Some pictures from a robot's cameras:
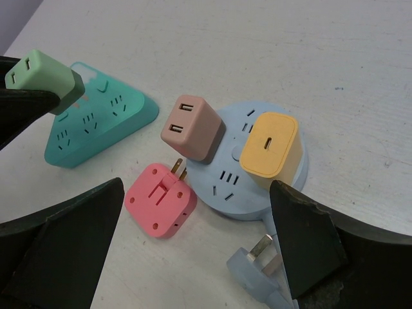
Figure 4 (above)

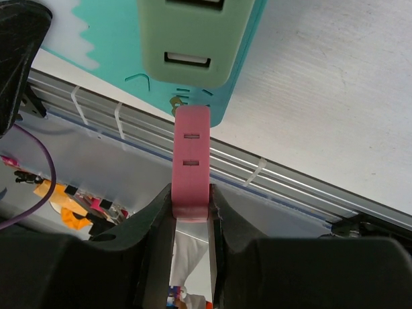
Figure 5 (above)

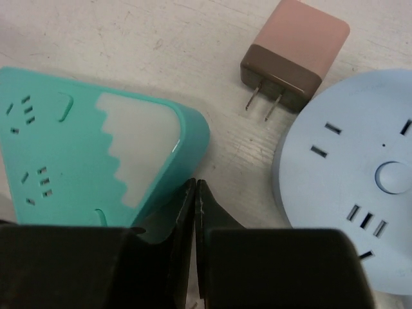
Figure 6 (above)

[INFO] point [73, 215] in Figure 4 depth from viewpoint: 9.6 centimetres.
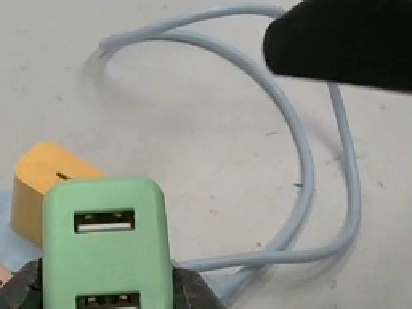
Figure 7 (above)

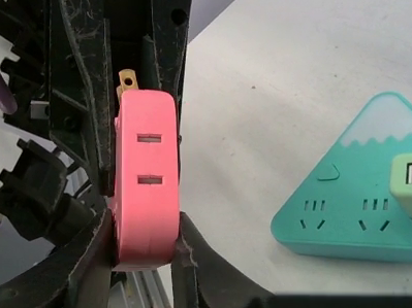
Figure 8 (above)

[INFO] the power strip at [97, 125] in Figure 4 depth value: 28.9 centimetres.
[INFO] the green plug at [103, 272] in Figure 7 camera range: 12.0 centimetres.
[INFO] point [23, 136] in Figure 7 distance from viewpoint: 37.7 centimetres.
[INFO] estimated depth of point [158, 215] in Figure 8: 11.3 centimetres.
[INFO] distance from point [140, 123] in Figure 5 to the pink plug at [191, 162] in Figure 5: 19.4 centimetres.
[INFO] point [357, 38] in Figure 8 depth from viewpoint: 45.2 centimetres.
